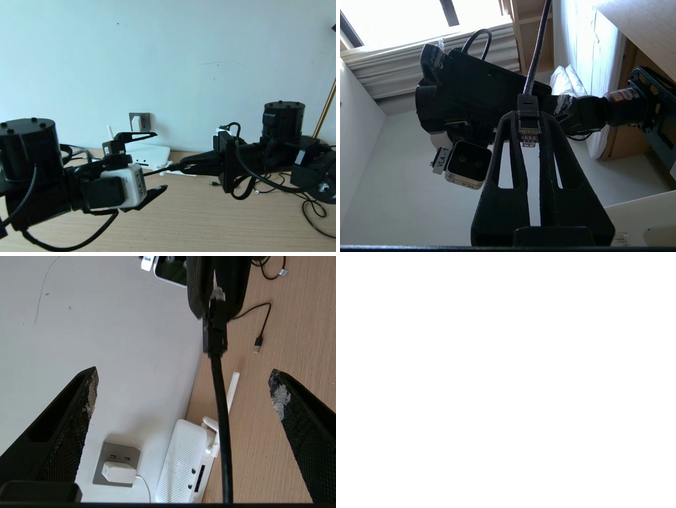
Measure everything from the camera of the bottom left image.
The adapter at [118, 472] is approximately 0.039 metres in width.
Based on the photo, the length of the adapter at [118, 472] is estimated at 0.071 metres.
